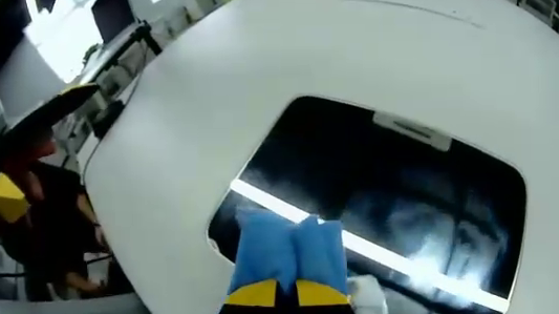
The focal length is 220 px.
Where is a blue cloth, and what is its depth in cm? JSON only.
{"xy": [278, 250], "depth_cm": 11.3}
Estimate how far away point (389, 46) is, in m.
0.209
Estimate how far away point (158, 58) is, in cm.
47.8
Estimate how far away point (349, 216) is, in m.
0.134
